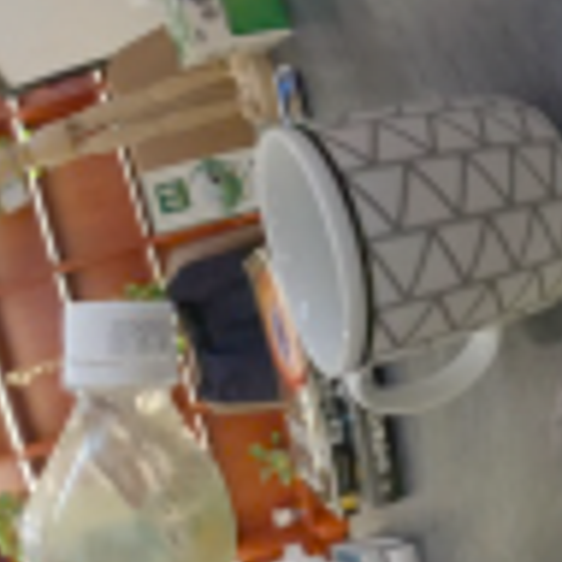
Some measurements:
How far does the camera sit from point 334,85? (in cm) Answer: 32.1
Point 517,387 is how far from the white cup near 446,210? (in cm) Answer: 11.3
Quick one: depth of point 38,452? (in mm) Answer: 2151
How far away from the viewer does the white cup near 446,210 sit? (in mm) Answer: 141
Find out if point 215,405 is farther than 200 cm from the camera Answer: no
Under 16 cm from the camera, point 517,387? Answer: no
